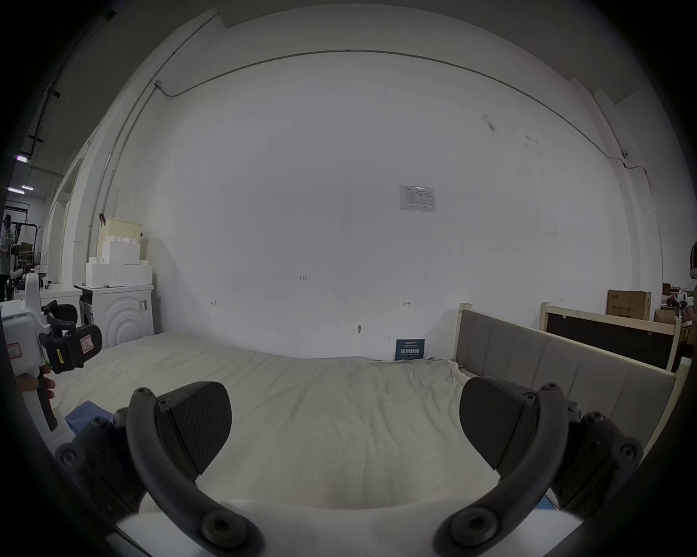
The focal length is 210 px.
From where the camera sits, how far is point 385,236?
1166 mm

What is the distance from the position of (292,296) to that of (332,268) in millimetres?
289

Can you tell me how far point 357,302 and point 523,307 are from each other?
121.4cm

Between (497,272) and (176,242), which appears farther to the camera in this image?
(176,242)

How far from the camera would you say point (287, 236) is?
1.181 m

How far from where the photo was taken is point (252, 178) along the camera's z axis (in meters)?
1.186

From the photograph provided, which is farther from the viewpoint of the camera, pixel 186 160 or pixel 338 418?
pixel 186 160

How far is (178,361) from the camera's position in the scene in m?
0.758

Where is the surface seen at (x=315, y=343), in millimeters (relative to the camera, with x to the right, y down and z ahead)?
(-200, 381, 1177)

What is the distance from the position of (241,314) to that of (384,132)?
5.035 ft

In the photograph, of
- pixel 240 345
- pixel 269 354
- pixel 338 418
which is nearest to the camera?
pixel 338 418

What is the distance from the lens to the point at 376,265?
1169mm

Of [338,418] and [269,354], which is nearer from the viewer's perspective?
[338,418]

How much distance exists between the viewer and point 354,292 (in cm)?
117.3

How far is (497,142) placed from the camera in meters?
1.122

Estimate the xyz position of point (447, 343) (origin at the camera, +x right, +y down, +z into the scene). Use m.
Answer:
(0.616, 0.405, 1.152)

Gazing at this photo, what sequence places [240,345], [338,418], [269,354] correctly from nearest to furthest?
[338,418]
[269,354]
[240,345]

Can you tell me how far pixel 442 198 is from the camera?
1150 mm

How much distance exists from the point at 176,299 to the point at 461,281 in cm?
201.7

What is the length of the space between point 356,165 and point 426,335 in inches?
44.59

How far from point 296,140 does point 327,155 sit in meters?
0.266

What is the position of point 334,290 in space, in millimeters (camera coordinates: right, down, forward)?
(-85, 64, 1176)

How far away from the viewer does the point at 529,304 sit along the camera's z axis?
3.692ft
